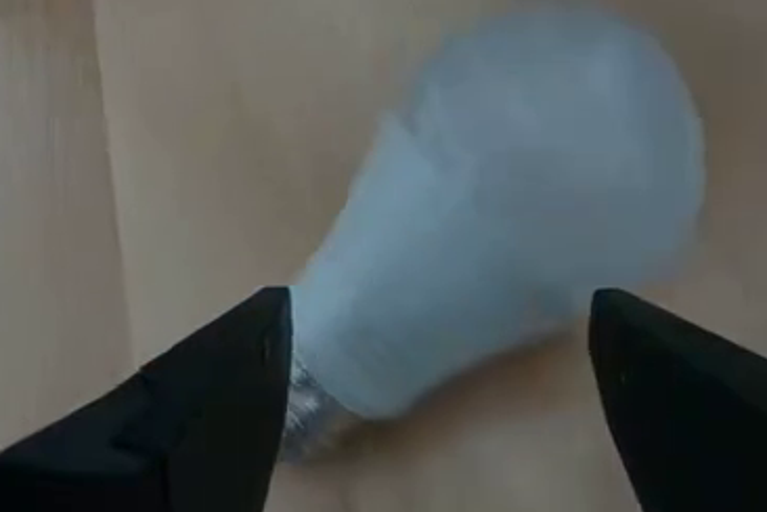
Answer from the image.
Q1. Sighting down the gripper, is the small white pear-shaped lightbulb within 0.04 meters of that line? Yes or no?
A1. Yes

Q2. how far in front of the tool tip is the small white pear-shaped lightbulb, along the approach
Answer in metres. Round it. Number only.
A2. 0.01

